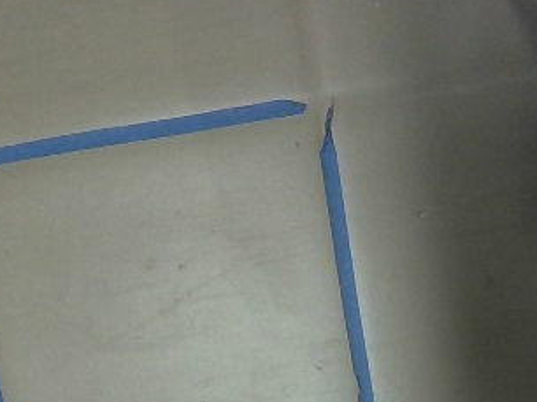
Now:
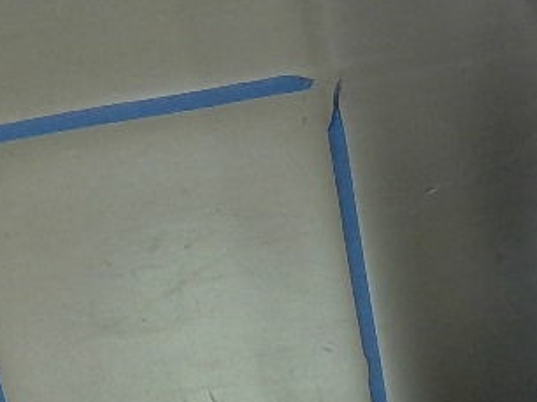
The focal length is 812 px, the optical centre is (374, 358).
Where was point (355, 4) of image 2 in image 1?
[348, 28]
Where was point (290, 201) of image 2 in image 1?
[283, 223]
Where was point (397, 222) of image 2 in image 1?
[389, 245]
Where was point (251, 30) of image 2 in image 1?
[245, 54]
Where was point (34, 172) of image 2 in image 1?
[33, 193]
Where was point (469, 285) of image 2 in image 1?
[460, 308]
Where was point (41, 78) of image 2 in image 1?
[39, 100]
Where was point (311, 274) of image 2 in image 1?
[304, 295]
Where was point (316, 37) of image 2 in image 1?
[309, 61]
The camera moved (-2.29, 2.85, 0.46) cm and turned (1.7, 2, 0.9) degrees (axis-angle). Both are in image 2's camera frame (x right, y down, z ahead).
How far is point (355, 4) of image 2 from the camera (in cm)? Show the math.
Same point in image 1: (348, 28)
Lens distortion: small
Without the rotation = (348, 28) rotated by (-1.7, -2, -0.9) degrees = (315, 56)
Disparity in y = 56 - 4 = 52 px
Pixels from centre = 56 - 358 = -302 px
Depth = (focal length * move down - pixels from centre * move ahead) / disparity = (812 * 2.85 - (-302) * 0.46) / 52 = (2314.2 - (-138.92)) / 52 = 2453.12 / 52 = 47.2 cm
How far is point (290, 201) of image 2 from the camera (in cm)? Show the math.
Same point in image 1: (283, 223)
Lens distortion: small
Without the rotation = (283, 223) rotated by (-1.7, -2, -0.9) degrees = (253, 249)
Disparity in y = 249 - 201 = 48 px
Pixels from centre = 249 - 358 = -109 px
Depth = (focal length * move down - pixels from centre * move ahead) / disparity = (812 * 2.85 - (-109) * 0.46) / 48 = (2314.2 - (-50.14)) / 48 = 2364.34 / 48 = 49.3 cm
